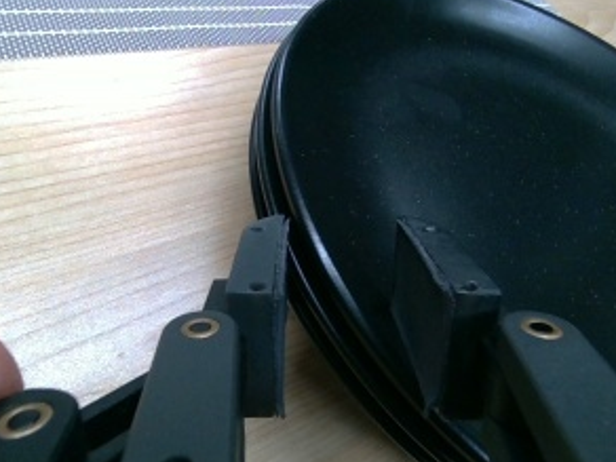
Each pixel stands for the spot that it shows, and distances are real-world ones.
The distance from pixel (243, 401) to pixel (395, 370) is three centimetres.
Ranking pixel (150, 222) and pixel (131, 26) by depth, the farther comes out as pixel (131, 26).
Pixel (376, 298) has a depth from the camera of eleven centimetres.
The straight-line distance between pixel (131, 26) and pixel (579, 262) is twenty centimetres.
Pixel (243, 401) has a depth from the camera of seven centimetres.
